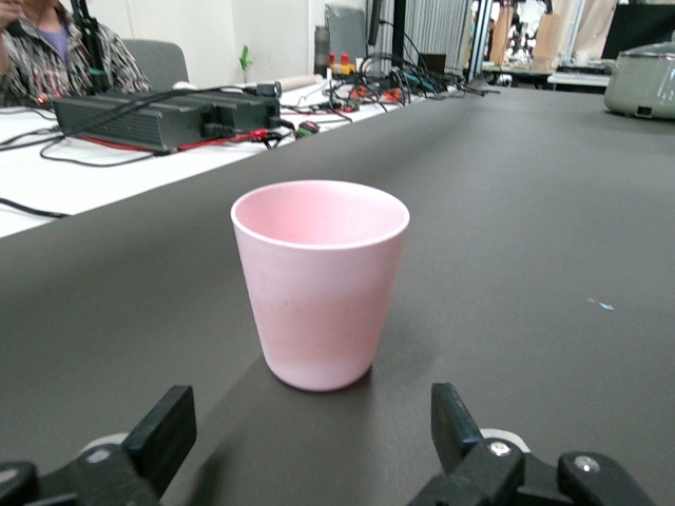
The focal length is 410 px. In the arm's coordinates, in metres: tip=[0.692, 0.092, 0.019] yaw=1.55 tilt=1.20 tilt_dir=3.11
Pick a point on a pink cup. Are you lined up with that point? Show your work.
Pink cup: pixel (320, 280)
Going straight down, the gripper lands at: (315, 434)
Gap right in the picture ≈ 0.003 m
Gap up in the picture ≈ 0.011 m
Picture right, in the arm's axes = (cos(yaw), sin(yaw)) = (cos(1.55), sin(1.55)) = (0.021, 1.000)
Picture up, in the arm's axes = (-sin(yaw), cos(yaw)) = (-1.000, 0.021)
Move = gap right × picture right + gap up × picture up = 0.003 × (0.021, 1.000) + 0.011 × (-1.000, 0.021) = (-0.011, 0.003) m
Goal = tip + move = (0.692, 0.092) + (-0.011, 0.003) = (0.681, 0.095) m
Distance to move = √((-0.011)² + 0.003²) = 0.011 m
Lined up (within 0.02 m)? 0.011 < 0.02, so yes
